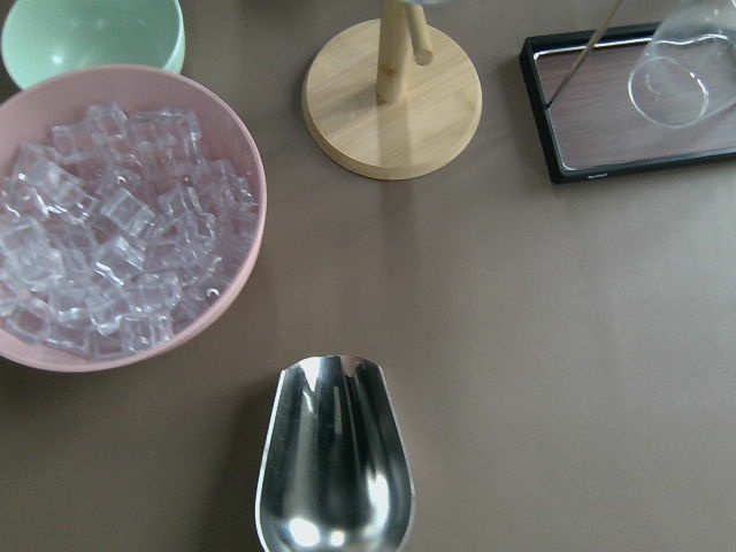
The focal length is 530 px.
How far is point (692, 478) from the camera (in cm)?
40.7
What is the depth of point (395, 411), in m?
0.42
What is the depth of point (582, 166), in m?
0.48
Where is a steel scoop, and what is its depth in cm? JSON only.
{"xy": [336, 489], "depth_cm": 39.2}
